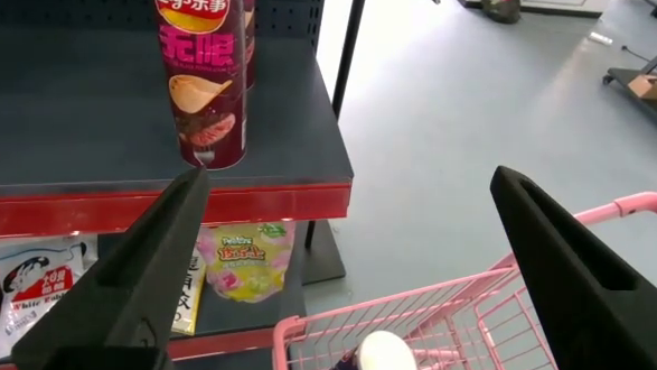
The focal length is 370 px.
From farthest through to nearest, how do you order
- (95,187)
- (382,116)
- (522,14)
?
(522,14) → (382,116) → (95,187)

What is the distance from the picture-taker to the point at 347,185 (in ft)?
1.222

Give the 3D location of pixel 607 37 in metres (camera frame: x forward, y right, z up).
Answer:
(3.106, 2.255, 1.197)

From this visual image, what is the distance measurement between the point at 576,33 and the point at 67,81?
366.6 centimetres

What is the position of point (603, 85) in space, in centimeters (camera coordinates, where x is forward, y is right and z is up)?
(251.9, 181.6, 65.6)

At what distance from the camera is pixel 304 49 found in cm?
52.5

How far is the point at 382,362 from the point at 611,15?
4357 mm

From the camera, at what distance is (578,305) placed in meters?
0.081

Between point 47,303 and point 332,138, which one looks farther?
point 47,303

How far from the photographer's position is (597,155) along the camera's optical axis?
2.022m

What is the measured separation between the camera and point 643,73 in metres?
2.412

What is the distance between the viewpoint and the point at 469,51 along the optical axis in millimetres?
2530

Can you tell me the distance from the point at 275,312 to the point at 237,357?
39.7 centimetres

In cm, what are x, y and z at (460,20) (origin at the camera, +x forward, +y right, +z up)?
(283.4, 98.3, 122.5)

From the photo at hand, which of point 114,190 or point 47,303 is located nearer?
point 114,190

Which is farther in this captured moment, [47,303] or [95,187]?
[47,303]

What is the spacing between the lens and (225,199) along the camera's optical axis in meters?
0.348

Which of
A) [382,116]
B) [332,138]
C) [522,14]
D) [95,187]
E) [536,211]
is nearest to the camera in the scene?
[536,211]

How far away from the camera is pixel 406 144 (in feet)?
5.988

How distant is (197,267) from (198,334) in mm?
121

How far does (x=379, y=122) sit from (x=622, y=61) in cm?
220.5

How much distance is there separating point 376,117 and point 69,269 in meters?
1.547

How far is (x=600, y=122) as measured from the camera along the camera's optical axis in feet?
7.310
